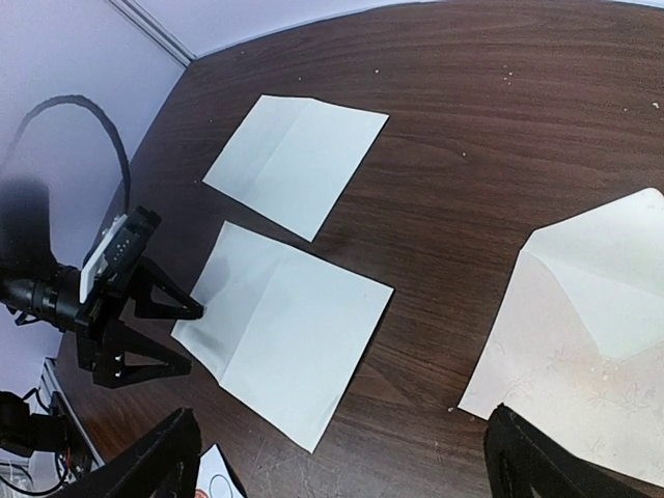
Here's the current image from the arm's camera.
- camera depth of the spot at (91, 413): 388 millimetres
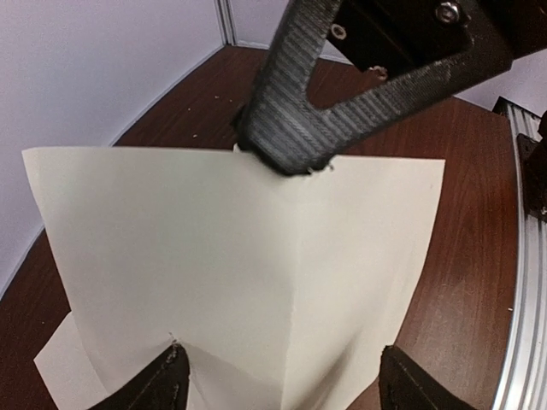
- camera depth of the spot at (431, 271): 311 millimetres
